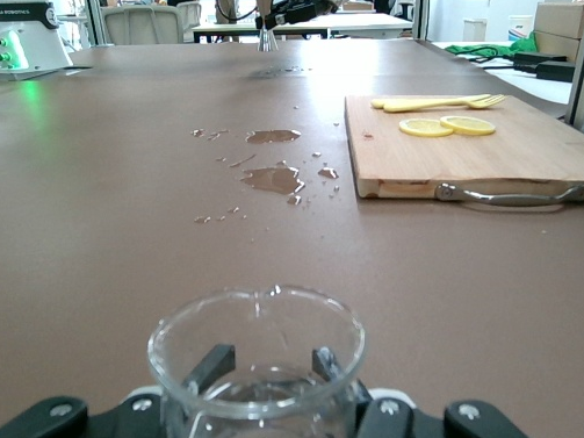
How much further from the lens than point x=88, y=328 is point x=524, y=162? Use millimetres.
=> 146
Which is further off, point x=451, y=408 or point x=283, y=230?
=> point x=283, y=230
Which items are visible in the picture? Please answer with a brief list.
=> Glass, gripper, wooden board, lemon slices, yellow utensils, spilled liquid, table, chairs, cardboard box
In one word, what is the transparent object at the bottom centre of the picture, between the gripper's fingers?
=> Glass
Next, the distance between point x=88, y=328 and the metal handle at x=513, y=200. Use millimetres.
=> 297
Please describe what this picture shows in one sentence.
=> A robotic gripper holds a clear glass above a brown table on which there are puddles of spilled liquid and a wooden board bearing lemon slices and yellow utensils.
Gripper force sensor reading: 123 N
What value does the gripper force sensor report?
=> The gripper force sensor reports 123 N.
